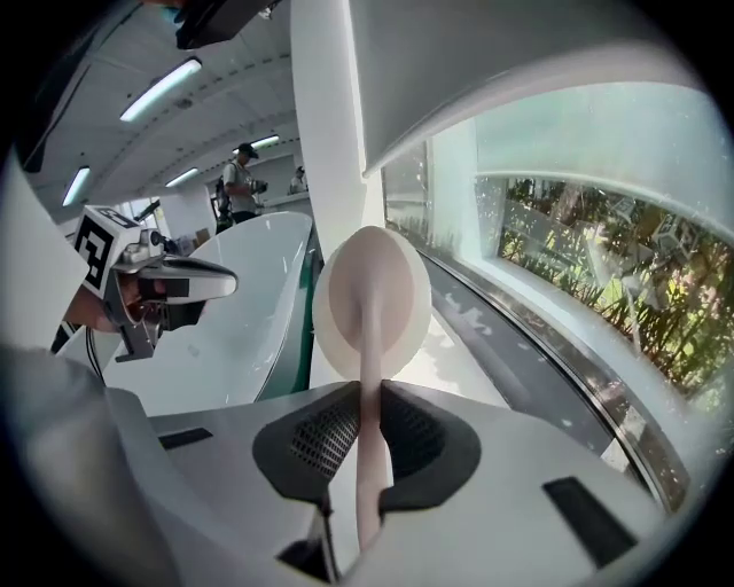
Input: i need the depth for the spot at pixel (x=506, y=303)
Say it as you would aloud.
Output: twenty-seven centimetres
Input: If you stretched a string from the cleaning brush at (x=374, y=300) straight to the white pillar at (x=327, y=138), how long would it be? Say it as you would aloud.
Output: forty-nine centimetres
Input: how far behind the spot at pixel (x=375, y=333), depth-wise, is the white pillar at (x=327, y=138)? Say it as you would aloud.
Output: twenty-four centimetres
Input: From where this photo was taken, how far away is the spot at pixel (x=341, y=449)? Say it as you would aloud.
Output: eight centimetres
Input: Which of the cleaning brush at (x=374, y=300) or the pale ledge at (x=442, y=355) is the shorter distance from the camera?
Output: the cleaning brush
